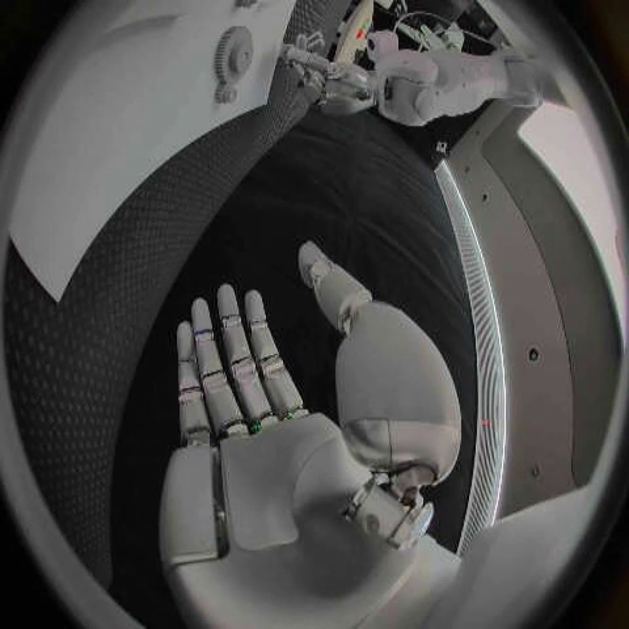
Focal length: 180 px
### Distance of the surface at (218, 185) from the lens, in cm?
23.7 centimeters

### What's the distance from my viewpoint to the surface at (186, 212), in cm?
18.7 centimeters

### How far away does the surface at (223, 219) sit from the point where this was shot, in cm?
29.0 centimeters

